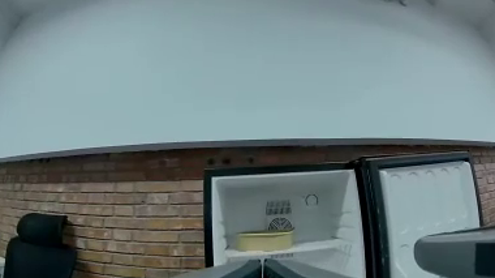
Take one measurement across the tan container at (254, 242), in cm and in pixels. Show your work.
Real span: about 15.6 cm
Opposite edges: (237, 242), (292, 240)
Span in the image = sqrt((292 - 237)^2 + (242 - 240)^2) = 55 px
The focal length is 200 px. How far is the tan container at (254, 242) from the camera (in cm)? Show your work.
Distance from the camera = focal length * real span / span in the image = 200 * 15.6 / 55 = 56.7 cm
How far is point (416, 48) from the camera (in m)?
1.129
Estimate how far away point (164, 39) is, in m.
0.978
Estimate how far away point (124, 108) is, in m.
0.853
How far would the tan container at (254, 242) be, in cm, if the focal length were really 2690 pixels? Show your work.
Distance from the camera = focal length * real span / span in the image = 2690 * 15.6 / 55 = 763.0 cm
